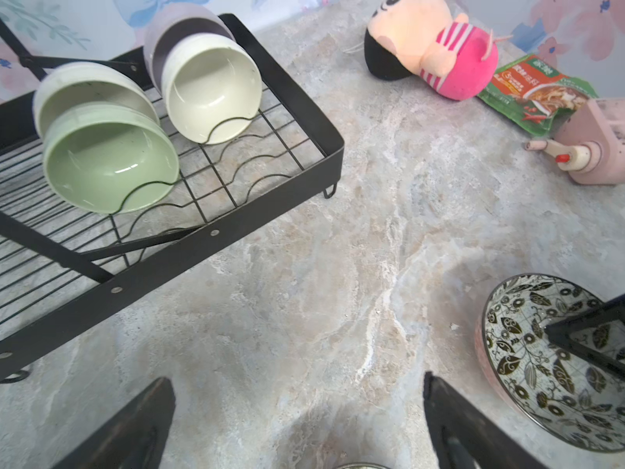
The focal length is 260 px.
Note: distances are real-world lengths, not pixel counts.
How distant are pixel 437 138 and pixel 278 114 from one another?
0.732 feet

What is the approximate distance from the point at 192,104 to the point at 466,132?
1.185ft

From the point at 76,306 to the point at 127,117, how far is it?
16.1 cm

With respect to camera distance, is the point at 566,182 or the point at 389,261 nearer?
the point at 389,261

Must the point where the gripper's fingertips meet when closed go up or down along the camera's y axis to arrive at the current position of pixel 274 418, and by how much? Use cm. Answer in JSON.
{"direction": "down", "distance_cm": 10.4}

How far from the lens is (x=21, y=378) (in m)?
0.240

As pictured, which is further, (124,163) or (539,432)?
(124,163)

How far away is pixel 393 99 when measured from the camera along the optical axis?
1.295 ft

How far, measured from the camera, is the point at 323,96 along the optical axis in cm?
39.8

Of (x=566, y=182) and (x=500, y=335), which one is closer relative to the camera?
(x=500, y=335)

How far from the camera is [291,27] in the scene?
46.9cm

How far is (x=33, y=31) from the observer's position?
0.343 meters

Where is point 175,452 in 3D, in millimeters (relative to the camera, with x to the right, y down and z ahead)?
(-121, 180, 222)

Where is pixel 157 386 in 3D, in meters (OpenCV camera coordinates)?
(-0.051, 0.047, 0.083)

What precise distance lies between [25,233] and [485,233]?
15.81 inches

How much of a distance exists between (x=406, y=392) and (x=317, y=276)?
131 mm

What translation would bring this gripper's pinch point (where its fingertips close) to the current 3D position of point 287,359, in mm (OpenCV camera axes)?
(-21, 63, 159)

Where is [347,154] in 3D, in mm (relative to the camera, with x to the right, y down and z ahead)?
(46, -100, 355)

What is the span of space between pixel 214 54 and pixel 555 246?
428mm

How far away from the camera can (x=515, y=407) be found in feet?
0.676

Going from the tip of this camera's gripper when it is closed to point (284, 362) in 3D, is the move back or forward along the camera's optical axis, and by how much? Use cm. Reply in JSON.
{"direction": "forward", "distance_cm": 15.8}

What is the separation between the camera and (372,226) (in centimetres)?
31.3

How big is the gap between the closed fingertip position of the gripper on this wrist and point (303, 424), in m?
0.175

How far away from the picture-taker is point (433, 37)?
0.345 meters

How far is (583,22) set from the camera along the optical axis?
1.367 ft
